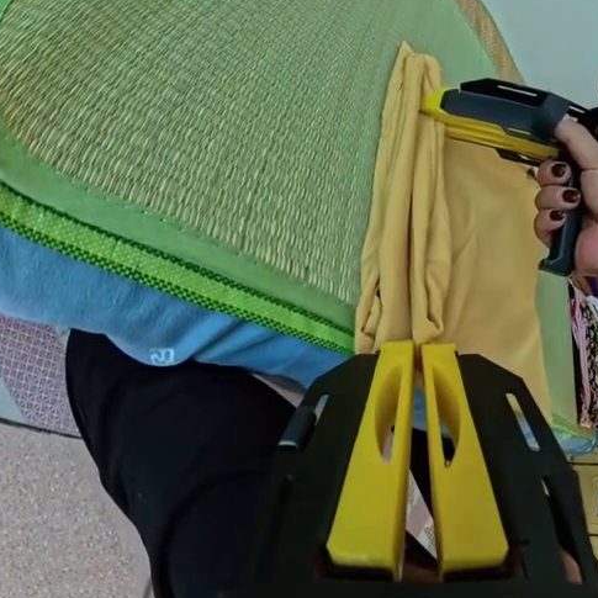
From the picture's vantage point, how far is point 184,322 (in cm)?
21.7

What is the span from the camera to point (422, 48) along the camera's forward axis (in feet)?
1.398

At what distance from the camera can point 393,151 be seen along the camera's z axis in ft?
1.068

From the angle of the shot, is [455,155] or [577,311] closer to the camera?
[455,155]

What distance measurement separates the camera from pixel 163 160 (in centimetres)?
18.9

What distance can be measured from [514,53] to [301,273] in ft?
4.304

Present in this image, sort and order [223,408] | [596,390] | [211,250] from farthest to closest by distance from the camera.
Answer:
[596,390], [223,408], [211,250]

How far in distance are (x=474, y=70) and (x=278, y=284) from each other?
682mm

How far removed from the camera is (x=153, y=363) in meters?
0.258

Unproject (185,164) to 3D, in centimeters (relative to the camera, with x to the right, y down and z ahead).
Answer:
(-6.8, -7.7, 19.7)

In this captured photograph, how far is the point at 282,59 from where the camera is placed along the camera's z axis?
26.6cm

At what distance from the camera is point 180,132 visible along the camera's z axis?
19.8 centimetres

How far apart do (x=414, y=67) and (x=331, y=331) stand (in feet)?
1.153

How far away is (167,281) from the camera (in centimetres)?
18.2

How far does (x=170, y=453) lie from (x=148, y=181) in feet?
0.639

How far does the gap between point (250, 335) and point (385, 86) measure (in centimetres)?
32.8

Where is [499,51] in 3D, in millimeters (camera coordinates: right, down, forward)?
(529, -803, 814)

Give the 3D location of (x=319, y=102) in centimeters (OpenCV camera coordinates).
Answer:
(0.8, -17.0, 28.6)

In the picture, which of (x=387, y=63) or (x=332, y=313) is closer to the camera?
(x=332, y=313)

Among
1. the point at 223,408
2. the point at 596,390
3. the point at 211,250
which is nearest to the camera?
the point at 211,250

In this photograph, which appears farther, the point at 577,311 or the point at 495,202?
the point at 577,311

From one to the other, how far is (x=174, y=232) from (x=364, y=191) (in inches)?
7.06

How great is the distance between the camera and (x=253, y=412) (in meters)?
0.287
